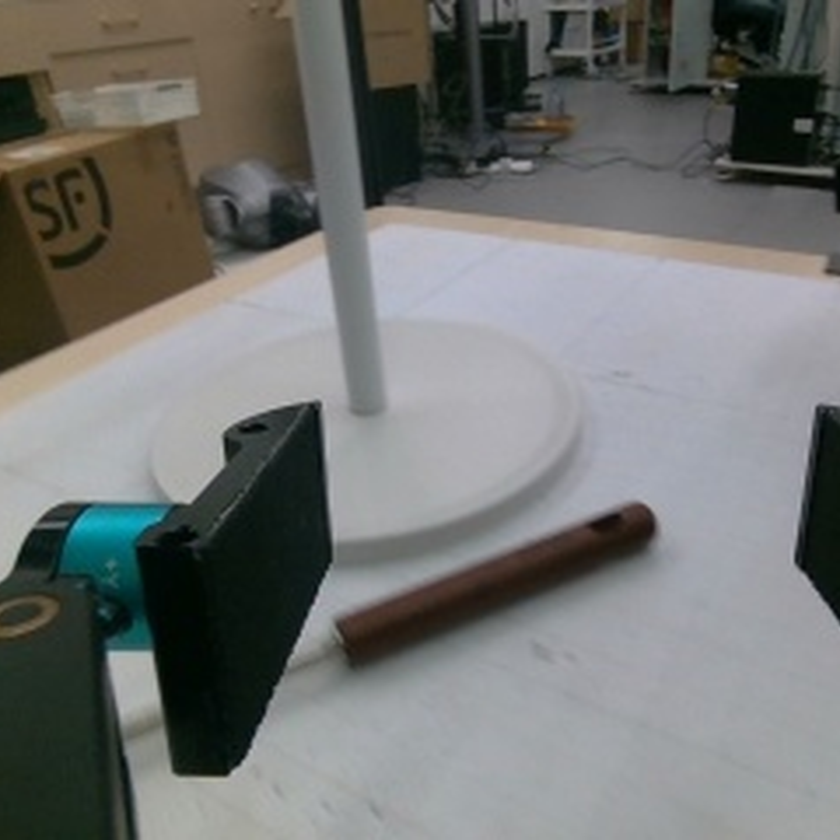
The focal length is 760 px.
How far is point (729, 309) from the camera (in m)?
0.49
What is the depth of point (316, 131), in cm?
31.2
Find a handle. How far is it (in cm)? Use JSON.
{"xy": [386, 624], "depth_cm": 25.1}
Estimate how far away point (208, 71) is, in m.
2.83
